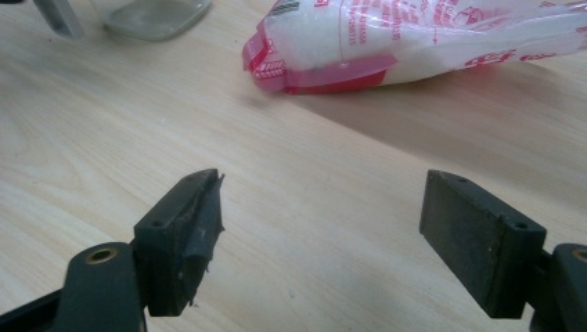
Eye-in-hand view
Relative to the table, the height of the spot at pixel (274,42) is 1.3 inches.
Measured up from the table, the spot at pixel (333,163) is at 0.0 inches.
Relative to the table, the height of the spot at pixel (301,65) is 1.0 inches.
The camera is 5.4 inches above the table.
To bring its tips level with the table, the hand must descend 1.5 inches.
